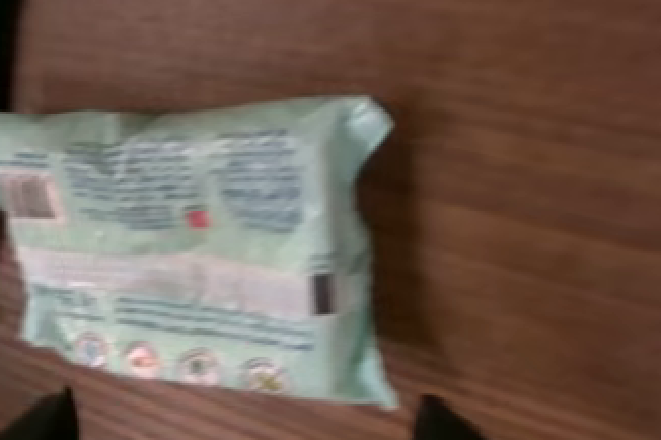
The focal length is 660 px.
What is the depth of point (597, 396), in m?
0.161
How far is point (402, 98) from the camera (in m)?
0.158
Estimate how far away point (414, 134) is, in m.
0.160
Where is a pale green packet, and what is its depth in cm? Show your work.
Pixel: (189, 234)
Edges: (175, 113), (180, 381)
Size in the image = sqrt((180 - 175)**2 + (381 - 113)**2) = 268 px
Real size ~ 7.3 cm
Depth = focal length * real size / size in the image = 660 * 7.3 / 268 = 18.0 cm
